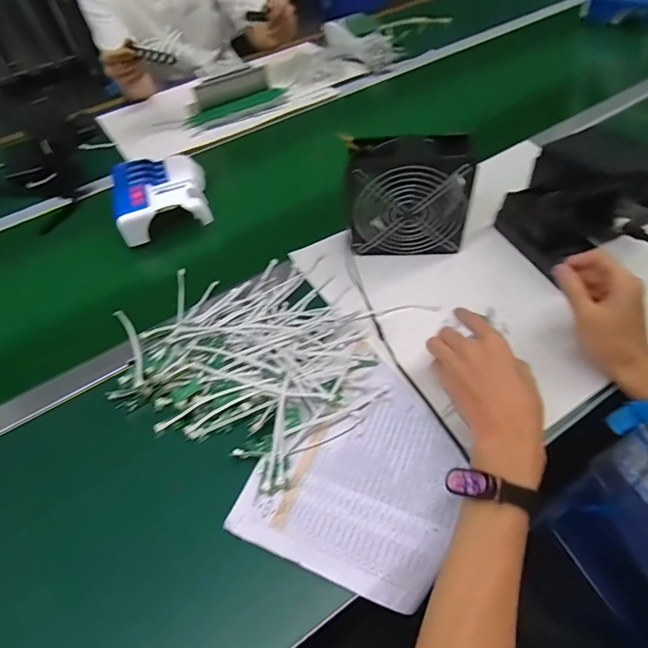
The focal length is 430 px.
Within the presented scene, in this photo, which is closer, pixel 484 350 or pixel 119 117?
pixel 484 350

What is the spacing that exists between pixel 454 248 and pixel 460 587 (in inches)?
15.99

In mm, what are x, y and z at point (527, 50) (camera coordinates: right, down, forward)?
(627, -843, 1312)

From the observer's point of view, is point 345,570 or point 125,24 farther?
point 125,24

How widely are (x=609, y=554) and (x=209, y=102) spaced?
1144mm

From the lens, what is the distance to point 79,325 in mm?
902

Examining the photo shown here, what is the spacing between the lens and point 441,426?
0.43 m

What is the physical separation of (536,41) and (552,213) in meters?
1.07

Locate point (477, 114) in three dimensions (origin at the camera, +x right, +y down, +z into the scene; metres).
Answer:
(0.593, -0.812, 1.651)

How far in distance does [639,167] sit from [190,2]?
115.3 cm

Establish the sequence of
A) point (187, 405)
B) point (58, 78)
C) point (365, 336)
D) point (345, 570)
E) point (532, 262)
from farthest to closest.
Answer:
point (58, 78), point (532, 262), point (365, 336), point (187, 405), point (345, 570)

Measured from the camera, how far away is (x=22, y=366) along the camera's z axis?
87.1 centimetres

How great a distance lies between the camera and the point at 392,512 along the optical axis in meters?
0.38

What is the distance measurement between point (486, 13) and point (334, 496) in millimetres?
1525

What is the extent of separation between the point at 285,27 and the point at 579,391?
0.96 metres

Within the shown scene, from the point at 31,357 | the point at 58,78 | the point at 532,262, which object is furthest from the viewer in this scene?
the point at 58,78

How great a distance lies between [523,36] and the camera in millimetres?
1288

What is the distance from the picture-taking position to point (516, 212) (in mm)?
567

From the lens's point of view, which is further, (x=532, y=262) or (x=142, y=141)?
(x=142, y=141)

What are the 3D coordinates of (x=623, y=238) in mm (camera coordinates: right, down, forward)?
(378, -108, 538)

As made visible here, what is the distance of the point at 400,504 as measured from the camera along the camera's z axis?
1.269 ft

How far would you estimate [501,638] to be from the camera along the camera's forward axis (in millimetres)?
292

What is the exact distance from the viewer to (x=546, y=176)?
639 mm
